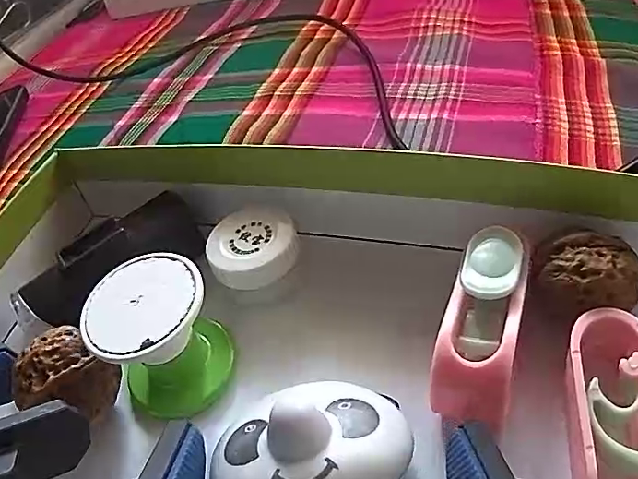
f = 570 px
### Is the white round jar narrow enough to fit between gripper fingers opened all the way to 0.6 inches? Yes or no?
No.

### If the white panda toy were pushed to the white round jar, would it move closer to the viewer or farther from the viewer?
Farther.

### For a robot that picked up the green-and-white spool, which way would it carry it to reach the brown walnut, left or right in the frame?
Left.

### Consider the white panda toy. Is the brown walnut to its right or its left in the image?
Left.

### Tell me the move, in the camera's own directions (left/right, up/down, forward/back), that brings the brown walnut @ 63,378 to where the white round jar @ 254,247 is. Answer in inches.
2 inches to the right, 1 inch up and 1 inch forward.

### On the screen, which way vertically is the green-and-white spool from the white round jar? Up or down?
Down.

